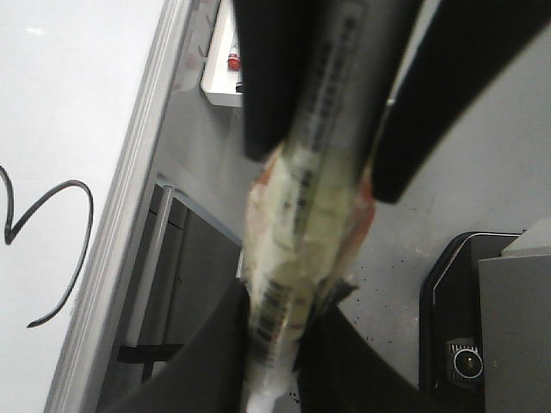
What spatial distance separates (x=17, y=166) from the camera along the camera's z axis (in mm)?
221

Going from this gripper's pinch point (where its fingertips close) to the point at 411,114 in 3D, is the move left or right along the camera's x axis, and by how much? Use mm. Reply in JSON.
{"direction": "right", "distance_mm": 19}

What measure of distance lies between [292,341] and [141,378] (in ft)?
1.01

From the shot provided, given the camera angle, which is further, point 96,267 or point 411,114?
point 96,267

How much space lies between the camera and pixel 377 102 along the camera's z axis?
0.06 m

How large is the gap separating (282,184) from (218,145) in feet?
1.38

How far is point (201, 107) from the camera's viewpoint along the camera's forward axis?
0.44 metres

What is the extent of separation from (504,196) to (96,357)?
1.00 m

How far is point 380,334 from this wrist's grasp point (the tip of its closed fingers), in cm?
92.2

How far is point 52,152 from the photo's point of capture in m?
0.23

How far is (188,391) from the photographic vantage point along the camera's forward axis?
6.4 cm

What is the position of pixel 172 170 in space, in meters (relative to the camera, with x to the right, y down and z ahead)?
(-0.091, -0.016, 0.373)

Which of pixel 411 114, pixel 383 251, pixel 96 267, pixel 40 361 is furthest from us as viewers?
pixel 383 251

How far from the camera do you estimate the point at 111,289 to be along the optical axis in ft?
0.80

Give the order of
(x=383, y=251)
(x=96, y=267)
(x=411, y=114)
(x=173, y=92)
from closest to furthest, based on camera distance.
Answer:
(x=411, y=114) → (x=96, y=267) → (x=173, y=92) → (x=383, y=251)

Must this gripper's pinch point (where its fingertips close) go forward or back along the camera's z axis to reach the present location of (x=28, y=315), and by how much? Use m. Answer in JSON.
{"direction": "forward", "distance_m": 0.101}

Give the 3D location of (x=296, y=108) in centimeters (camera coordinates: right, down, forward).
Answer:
(0.3, -1.2, 6.5)

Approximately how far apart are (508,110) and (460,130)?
0.12 m

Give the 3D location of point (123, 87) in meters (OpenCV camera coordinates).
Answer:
(-0.095, -0.064, 0.267)

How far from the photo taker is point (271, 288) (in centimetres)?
8.2

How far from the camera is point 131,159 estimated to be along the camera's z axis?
26.4 centimetres

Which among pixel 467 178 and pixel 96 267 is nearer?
pixel 96 267

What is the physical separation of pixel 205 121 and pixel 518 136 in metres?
0.91

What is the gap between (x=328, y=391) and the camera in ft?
0.23

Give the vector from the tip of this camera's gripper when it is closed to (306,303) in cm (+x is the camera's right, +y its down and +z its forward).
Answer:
(0.6, -1.1, -3.3)
